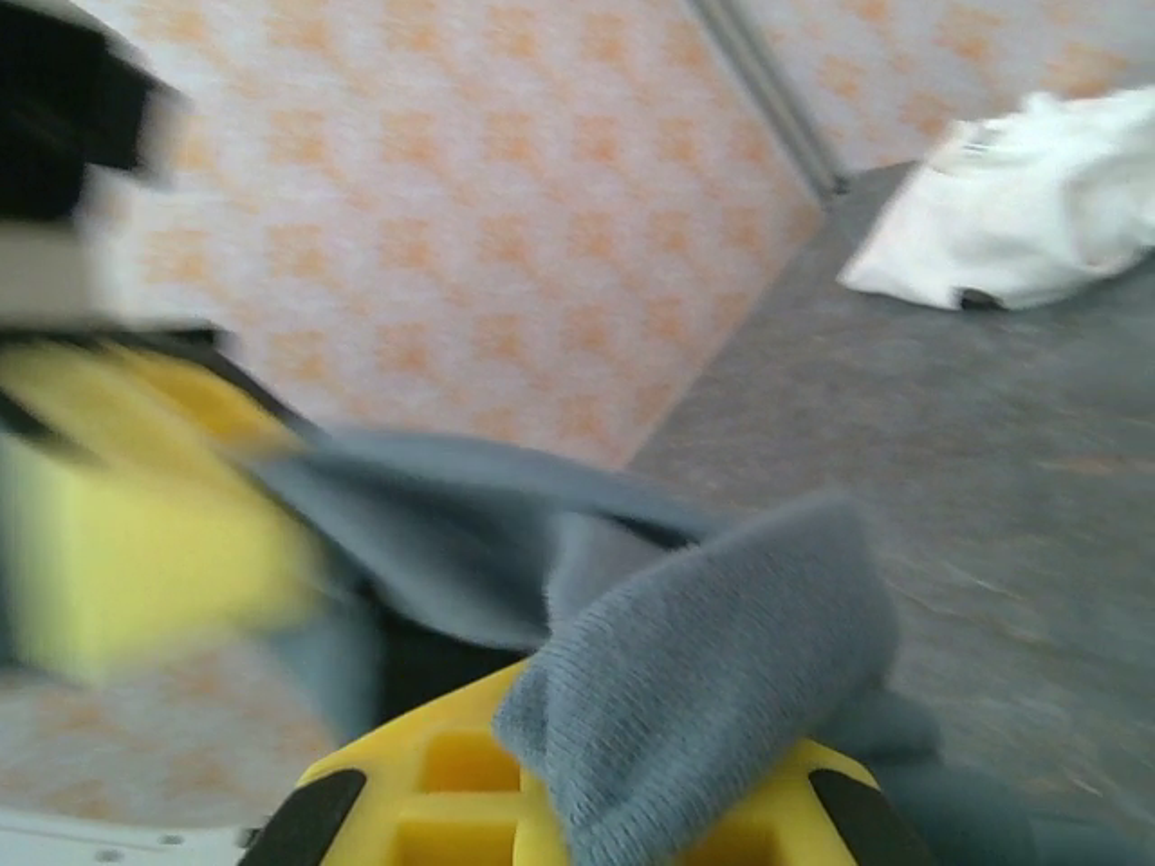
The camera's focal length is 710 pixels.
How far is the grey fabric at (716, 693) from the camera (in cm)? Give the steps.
Actual size ≈ 2.0 cm
Opposite edges: (637, 574), (766, 768)
Size in the image = √((766 − 637)² + (768 − 574)²) = 233 px
Distance = focal length × actual size / size in the image = 710 × 2.0 / 233 = 6.1 cm
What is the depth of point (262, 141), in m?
0.587
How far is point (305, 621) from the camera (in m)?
0.121
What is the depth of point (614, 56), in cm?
70.0
